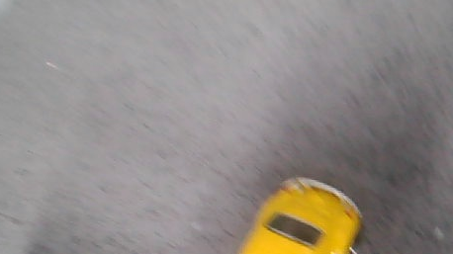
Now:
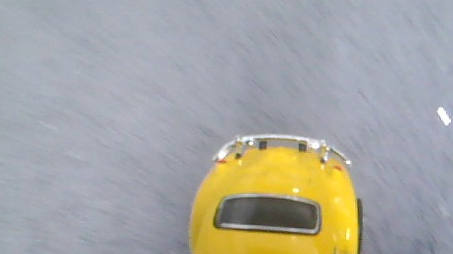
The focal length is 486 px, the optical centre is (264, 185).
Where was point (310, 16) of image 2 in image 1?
out of view
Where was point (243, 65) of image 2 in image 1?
out of view
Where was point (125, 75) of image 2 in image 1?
out of view
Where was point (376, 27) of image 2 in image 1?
out of view
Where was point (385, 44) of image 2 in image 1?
out of view
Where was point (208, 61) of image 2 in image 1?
out of view
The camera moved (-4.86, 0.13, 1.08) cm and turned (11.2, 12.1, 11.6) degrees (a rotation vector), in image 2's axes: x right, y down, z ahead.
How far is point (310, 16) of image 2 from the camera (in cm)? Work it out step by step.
In image 1: out of view, so can't triangulate
Depth ≈ 26.9 cm
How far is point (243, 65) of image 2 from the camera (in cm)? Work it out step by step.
In image 1: out of view, so can't triangulate
Depth ≈ 27.3 cm
